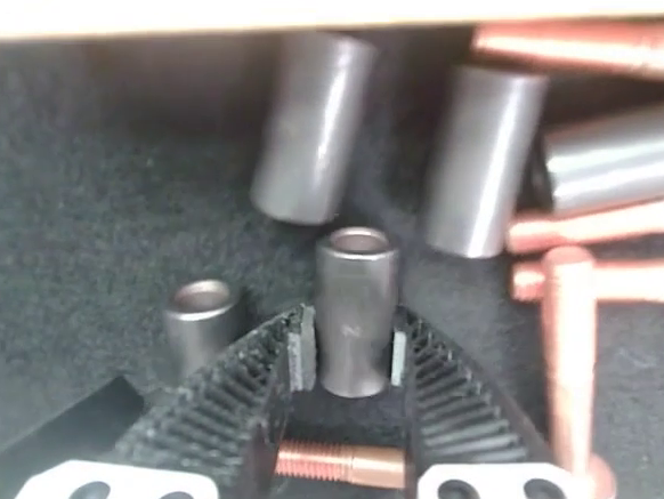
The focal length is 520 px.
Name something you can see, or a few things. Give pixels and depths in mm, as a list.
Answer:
- upright sleeve (357,284): 110 mm

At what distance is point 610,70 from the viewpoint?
9.8 cm

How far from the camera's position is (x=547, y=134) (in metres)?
0.10

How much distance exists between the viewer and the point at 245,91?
11.7 centimetres

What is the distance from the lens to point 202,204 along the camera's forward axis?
5.20 inches

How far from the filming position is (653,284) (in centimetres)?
11.4

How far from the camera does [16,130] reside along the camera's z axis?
127mm

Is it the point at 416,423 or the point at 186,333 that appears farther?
the point at 186,333

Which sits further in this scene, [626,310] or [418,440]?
[626,310]

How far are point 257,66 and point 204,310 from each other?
0.192 feet

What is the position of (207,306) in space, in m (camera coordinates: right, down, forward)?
(-0.031, 0.014, 0.128)

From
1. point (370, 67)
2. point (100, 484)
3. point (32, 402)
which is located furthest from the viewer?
point (32, 402)

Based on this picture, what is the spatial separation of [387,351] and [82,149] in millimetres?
89

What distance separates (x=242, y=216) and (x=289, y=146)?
3.8 centimetres

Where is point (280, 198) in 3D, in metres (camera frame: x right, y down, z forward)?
(-0.010, -0.010, 0.104)

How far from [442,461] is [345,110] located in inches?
2.49

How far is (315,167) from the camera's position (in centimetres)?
10.0

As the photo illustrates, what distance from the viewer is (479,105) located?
0.10 m
